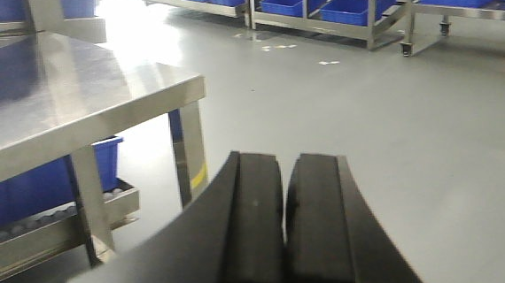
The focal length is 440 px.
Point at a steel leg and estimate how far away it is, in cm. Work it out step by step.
Position in the image: (81, 162)
Edge pixels: (77, 209), (103, 203)
Size in pixels = √((103 − 77)² + (209 − 203)²) = 27 px
True size ≈ 6.8 cm
Depth = focal length × true size / size in pixels = 440 × 6.8 / 27 = 110.8 cm
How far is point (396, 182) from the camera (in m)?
1.65
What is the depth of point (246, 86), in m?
2.68
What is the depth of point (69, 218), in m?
1.23
